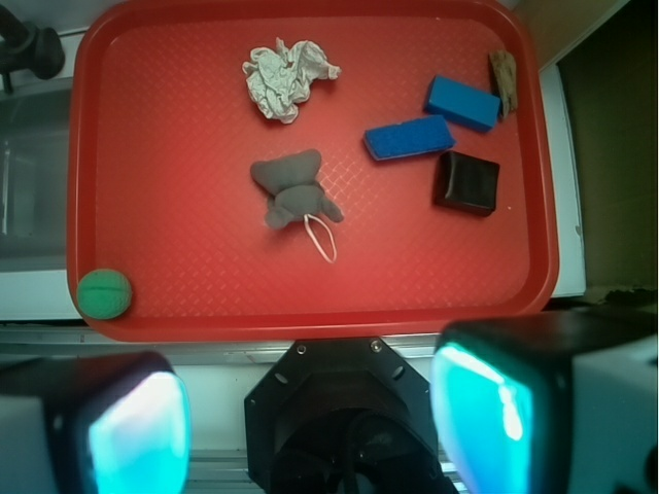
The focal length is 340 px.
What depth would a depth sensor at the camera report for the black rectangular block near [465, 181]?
10.3 inches.
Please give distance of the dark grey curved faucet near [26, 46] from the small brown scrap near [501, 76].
16.0 inches.
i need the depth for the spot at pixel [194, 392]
10.9 inches.
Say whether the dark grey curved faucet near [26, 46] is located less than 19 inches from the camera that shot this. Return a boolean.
True
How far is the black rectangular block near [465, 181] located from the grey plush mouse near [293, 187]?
5.3 inches.
